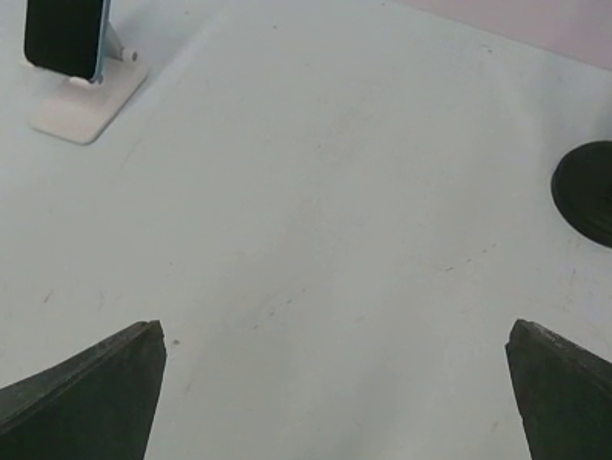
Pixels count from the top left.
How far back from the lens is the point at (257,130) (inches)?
Roughly 21.6 inches from the viewpoint.
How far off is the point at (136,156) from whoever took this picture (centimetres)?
53.0 centimetres from the camera.
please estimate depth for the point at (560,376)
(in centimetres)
Roughly 11.2 centimetres.
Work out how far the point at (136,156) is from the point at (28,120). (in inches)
Around 4.2 inches, point to point.
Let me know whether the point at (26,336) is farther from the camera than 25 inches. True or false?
false
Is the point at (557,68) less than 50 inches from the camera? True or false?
true
